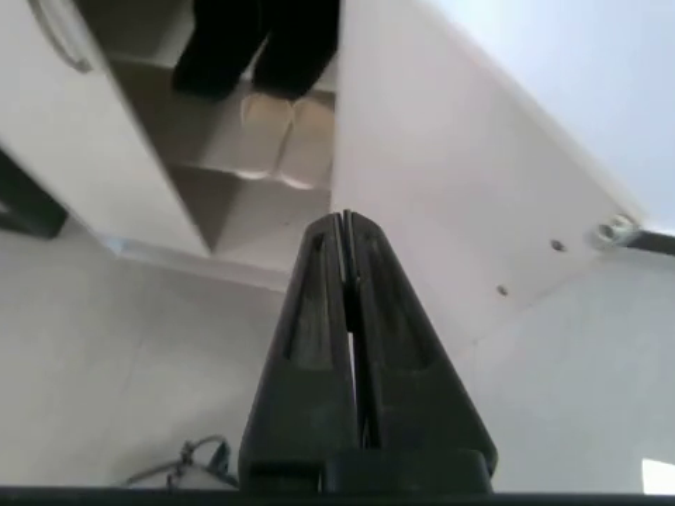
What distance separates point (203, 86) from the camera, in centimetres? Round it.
57

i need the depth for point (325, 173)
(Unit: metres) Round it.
0.81

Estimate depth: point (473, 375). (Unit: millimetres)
1136

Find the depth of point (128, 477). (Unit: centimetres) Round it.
102

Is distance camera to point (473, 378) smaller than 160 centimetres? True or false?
True

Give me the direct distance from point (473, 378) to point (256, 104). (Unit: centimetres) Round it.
81

